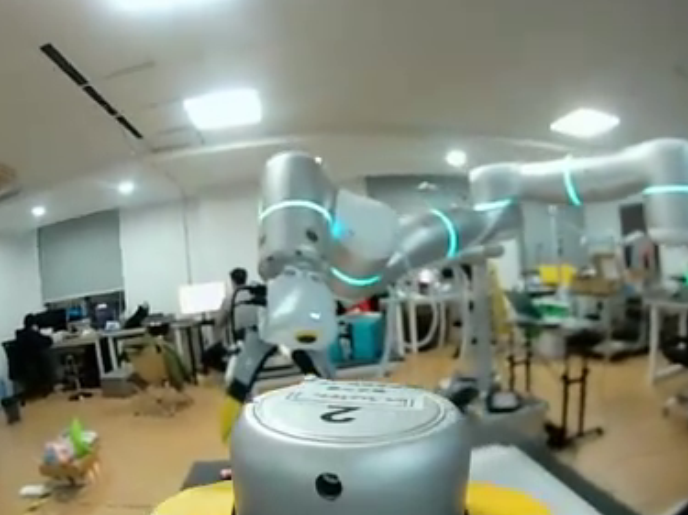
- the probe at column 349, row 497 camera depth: 0.06 m
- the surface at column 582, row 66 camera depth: 2.37 m
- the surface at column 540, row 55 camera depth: 2.35 m
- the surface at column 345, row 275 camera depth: 0.58 m
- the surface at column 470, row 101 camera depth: 3.28 m
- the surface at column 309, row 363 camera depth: 0.46 m
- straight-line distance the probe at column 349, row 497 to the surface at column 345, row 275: 0.53 m
